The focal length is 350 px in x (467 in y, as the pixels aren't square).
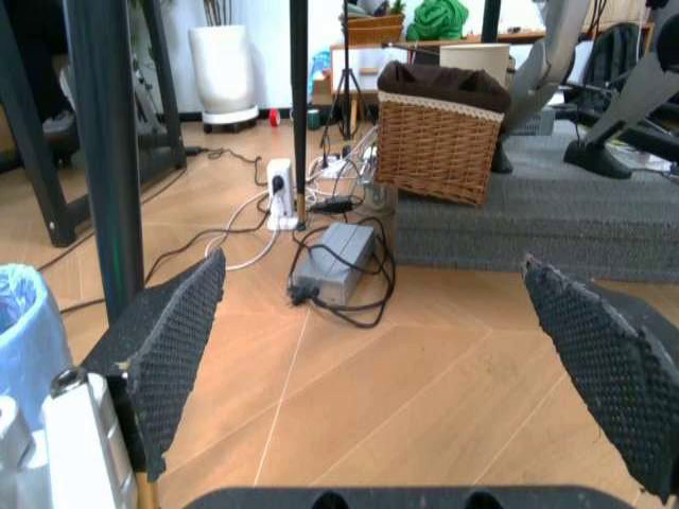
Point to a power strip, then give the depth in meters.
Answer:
(281, 196), 1.095 meters

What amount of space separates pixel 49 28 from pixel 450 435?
2183 mm

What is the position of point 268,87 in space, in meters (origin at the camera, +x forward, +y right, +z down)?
(2.558, -0.515, -0.935)

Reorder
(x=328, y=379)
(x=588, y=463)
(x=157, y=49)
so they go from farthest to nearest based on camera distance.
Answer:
(x=157, y=49)
(x=328, y=379)
(x=588, y=463)

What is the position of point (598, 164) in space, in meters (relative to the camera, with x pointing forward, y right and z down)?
(1.031, 0.788, -0.203)

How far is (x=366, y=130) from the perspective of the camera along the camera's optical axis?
6.955 ft

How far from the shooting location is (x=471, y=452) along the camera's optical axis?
513 mm

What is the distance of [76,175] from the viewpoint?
67.84 inches

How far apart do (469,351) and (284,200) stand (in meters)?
0.665

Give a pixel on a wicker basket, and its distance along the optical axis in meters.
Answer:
[440, 142], 0.856 meters

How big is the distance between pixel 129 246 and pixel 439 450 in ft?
1.523

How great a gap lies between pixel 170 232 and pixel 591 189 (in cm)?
128.1

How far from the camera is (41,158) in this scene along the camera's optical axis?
1018 millimetres

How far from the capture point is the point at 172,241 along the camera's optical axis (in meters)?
1.104

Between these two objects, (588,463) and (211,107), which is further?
(211,107)

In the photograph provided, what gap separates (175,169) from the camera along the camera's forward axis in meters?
1.716

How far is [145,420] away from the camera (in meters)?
0.072

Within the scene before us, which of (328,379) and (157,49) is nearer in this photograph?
(328,379)

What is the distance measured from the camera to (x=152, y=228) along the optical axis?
3.866 ft
